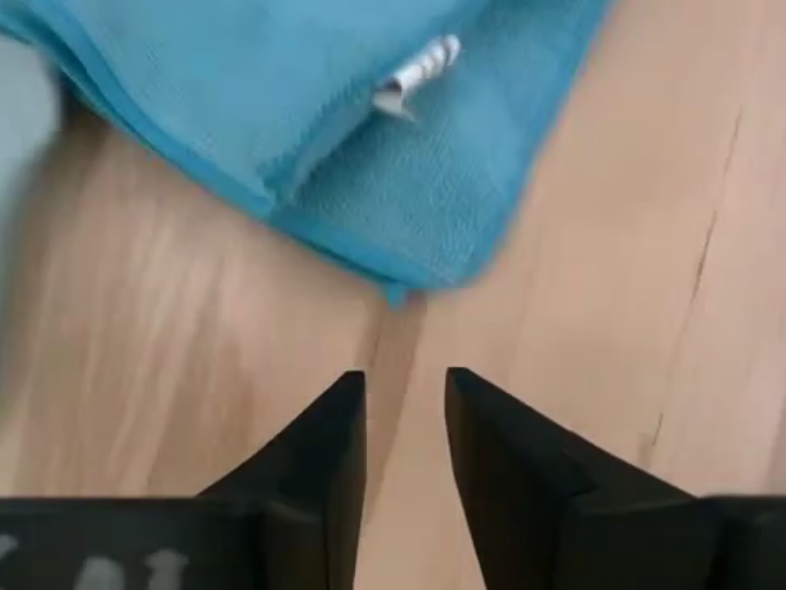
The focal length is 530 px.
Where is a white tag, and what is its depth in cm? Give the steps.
Pixel: (418, 69)
Endpoints: (388, 114), (442, 37)
Size in pixels = √((442 - 388)² + (114 - 37)²) = 94 px
Actual size ≈ 2.5 cm
Depth = focal length · actual size / size in pixels = 530 · 2.5 / 94 = 14.1 cm
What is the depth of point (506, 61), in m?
0.149
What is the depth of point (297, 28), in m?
0.141
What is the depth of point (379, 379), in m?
0.149
